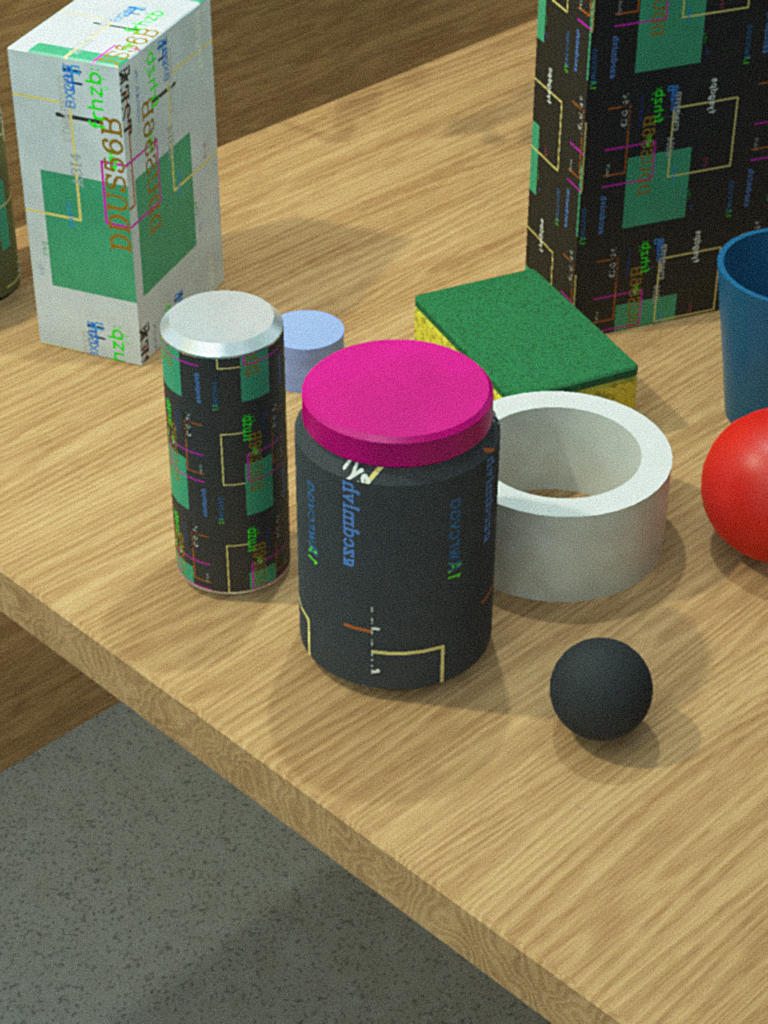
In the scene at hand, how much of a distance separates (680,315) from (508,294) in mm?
114

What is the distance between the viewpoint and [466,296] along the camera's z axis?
3.480 feet

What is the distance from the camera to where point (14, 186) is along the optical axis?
5.044ft

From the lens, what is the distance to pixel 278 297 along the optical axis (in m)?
1.138

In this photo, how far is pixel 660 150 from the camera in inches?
41.36

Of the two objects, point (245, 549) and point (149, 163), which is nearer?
point (245, 549)

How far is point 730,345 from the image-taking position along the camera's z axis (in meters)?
1.001

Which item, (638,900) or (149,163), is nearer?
(638,900)

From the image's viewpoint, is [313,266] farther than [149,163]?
Yes

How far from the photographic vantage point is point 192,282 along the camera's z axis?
111.2cm

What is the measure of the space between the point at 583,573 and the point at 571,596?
0.53 inches

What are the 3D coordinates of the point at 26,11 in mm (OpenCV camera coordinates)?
(-264, -369, 1476)

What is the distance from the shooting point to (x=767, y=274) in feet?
3.384

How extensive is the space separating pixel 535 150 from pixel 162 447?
0.266 m

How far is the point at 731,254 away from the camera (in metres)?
1.010

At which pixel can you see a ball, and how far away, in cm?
(601, 689), 80.9 cm

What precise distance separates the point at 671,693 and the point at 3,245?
477 mm

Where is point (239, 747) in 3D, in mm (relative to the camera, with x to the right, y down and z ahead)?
(-60, 99, 837)
